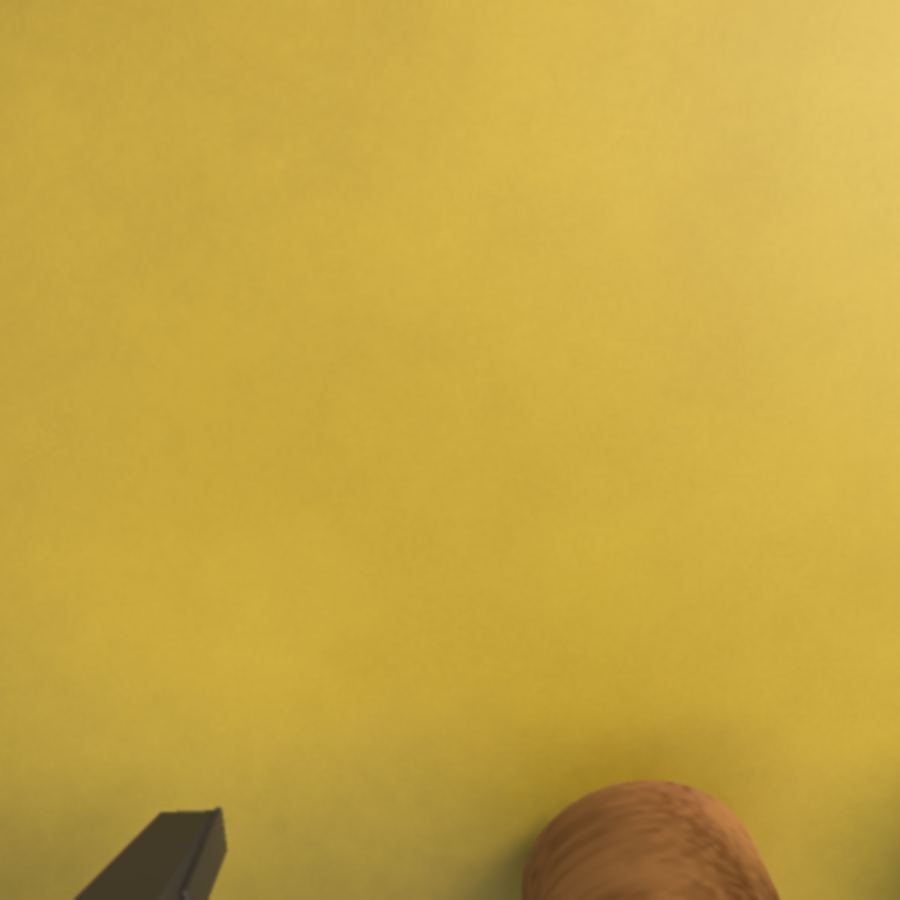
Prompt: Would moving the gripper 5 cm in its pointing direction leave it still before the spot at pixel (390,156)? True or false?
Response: false

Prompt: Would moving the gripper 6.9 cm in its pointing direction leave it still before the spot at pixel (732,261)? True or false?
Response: false

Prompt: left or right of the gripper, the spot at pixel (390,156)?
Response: left

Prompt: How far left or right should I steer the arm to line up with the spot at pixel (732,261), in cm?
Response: 2.2 cm to the right

